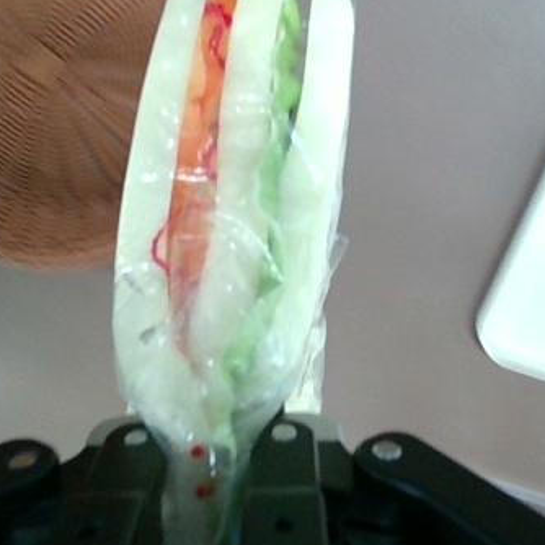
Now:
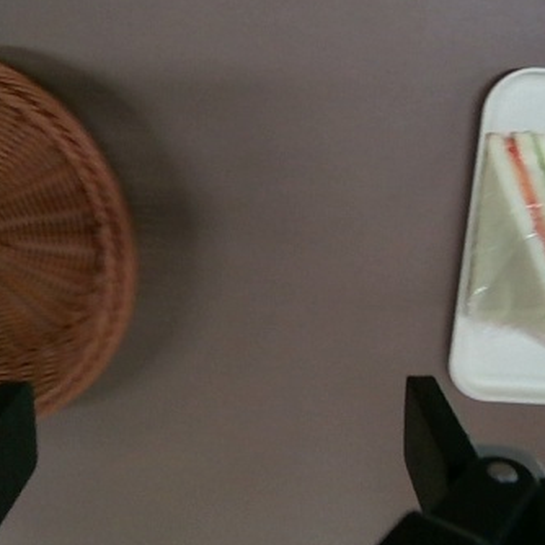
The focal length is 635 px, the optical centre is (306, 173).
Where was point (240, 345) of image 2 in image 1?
hidden
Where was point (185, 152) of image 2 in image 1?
hidden
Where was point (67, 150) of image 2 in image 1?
hidden
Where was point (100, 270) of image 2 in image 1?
hidden
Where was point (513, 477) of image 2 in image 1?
on the gripper
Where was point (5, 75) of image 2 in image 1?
out of view
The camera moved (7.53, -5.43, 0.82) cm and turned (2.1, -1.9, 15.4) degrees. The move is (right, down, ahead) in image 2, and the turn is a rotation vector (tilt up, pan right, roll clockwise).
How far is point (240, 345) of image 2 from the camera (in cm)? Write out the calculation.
In image 1: hidden, so can't triangulate
Estimated depth ~ 51.0 cm
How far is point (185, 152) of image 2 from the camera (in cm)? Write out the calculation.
In image 1: hidden, so can't triangulate
Estimated depth ~ 47.3 cm
